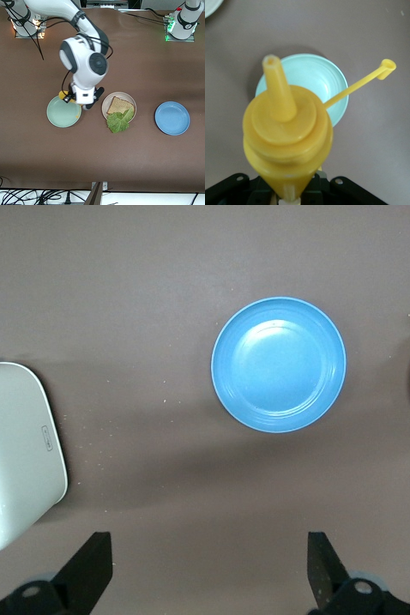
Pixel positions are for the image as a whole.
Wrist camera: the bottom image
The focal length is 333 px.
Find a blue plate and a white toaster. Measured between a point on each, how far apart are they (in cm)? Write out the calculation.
Blue plate: at (280, 363), depth ≈ 50.2 cm
White toaster: at (6, 452), depth ≈ 39.0 cm
Offset in the image plane ≈ 36.1 cm
Depth offset = 50.2 - 39.0 = 11.2 cm
Straight-line distance = √(offset in the image plane² + depth offset²) = √(36.1² + 11.2²) = 37.8 cm
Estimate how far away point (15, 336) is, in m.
0.489
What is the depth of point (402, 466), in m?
0.551
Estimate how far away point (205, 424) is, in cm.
52.6
